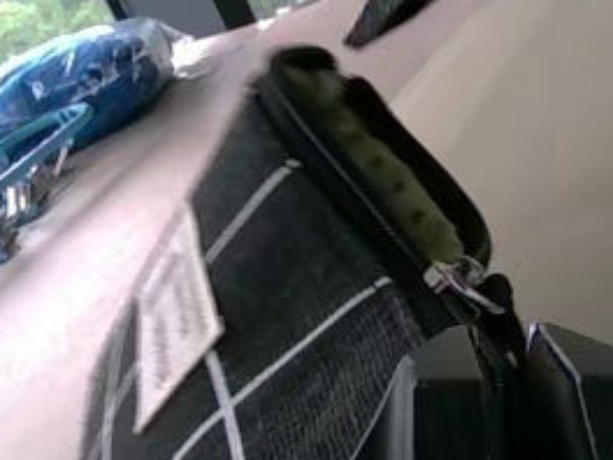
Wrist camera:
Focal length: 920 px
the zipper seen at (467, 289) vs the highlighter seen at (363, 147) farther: The highlighter
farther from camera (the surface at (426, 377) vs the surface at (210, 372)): The surface at (210, 372)
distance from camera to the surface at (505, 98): 386 mm
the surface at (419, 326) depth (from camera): 120 mm
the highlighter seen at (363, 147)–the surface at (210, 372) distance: 44 mm
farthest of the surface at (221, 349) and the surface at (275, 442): The surface at (221, 349)
